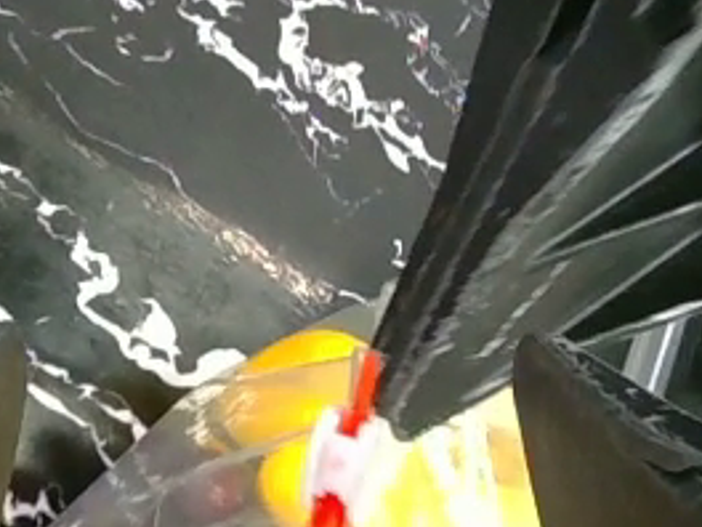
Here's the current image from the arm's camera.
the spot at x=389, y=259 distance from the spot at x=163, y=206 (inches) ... 4
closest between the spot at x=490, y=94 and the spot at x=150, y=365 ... spot at x=490, y=94
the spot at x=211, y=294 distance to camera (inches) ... 16
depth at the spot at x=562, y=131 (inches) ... 6
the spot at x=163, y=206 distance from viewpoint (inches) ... 15
